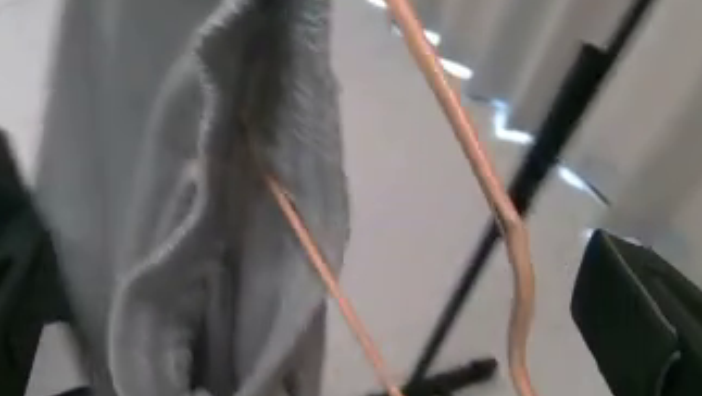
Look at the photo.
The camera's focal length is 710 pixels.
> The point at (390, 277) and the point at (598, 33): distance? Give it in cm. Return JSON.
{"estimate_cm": 74.7}
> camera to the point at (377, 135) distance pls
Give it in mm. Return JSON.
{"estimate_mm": 1872}
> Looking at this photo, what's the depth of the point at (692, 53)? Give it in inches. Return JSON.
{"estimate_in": 61.6}
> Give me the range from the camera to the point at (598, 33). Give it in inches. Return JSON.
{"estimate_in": 68.6}
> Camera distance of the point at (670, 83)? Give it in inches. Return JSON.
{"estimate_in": 63.9}
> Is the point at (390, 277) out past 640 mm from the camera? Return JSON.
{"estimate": true}
